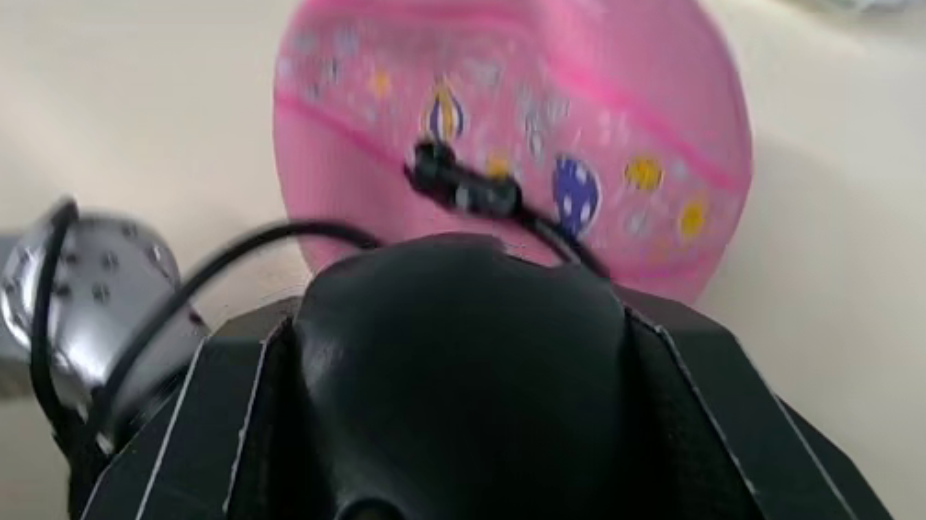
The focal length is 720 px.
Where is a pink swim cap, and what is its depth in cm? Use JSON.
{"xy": [519, 37], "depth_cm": 23.5}
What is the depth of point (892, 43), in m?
0.439
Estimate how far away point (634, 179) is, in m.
0.210
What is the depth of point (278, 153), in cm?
28.5
